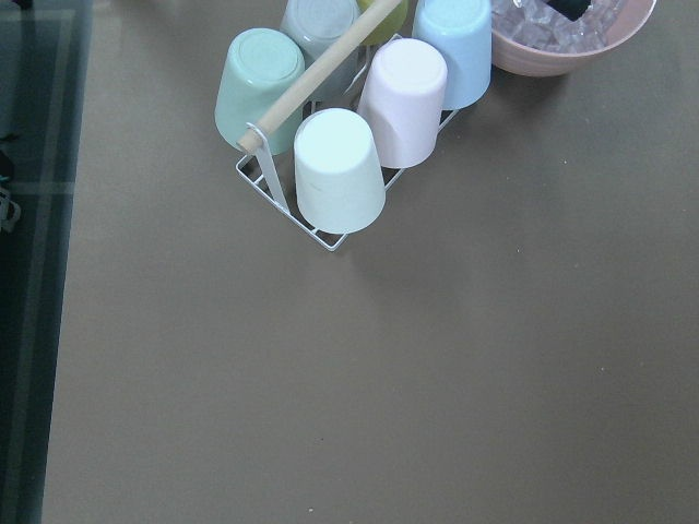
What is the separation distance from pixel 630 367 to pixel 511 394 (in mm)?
121

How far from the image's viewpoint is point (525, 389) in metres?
0.485

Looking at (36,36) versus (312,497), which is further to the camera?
(36,36)

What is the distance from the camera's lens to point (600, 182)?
20.77 inches

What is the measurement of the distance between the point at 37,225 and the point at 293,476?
1.245 meters

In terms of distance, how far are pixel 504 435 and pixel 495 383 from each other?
0.047m

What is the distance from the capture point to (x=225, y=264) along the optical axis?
1.652 feet

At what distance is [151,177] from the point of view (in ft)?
1.705

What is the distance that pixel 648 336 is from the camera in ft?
1.631

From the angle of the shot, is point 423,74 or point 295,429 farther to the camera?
point 295,429

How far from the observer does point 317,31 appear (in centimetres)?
39.5

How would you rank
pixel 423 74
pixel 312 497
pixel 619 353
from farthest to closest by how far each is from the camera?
pixel 619 353 > pixel 312 497 > pixel 423 74

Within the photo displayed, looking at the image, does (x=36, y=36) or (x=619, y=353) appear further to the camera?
(x=36, y=36)

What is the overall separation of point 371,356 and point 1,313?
124.2cm

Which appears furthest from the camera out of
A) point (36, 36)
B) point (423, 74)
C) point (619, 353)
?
point (36, 36)

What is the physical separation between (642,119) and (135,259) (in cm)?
54.8

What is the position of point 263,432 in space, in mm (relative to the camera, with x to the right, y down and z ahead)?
(-80, 156, 473)

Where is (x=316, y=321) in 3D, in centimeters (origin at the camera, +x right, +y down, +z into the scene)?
(-3.3, 5.5, 49.4)

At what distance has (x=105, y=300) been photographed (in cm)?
49.4

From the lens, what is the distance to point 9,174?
4.607ft

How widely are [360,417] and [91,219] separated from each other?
0.331 meters

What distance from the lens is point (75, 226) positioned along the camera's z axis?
508mm

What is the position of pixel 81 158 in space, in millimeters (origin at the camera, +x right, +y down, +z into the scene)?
(-276, -109, 522)
